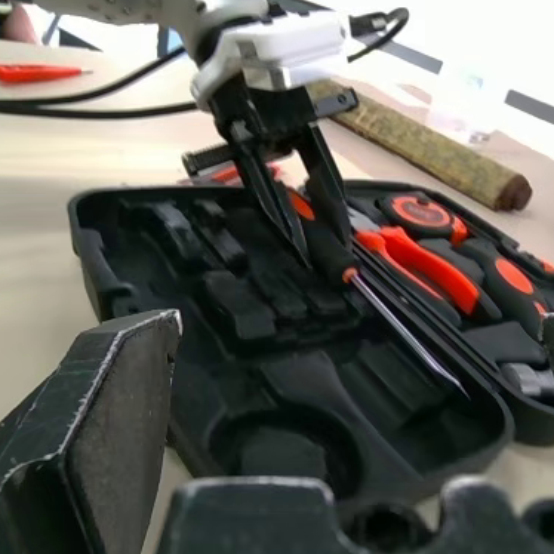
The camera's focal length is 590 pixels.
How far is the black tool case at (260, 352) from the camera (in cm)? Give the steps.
Real size ≈ 19.6 cm
Endpoints: (80, 261), (485, 466)
Apparent size = √((485 − 80)² + (466 − 261)²) = 454 px
Distance = focal length × real size / apparent size = 590 × 19.6 / 454 = 25.5 cm
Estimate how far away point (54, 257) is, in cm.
31.8
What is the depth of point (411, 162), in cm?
62.8
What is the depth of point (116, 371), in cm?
7.2
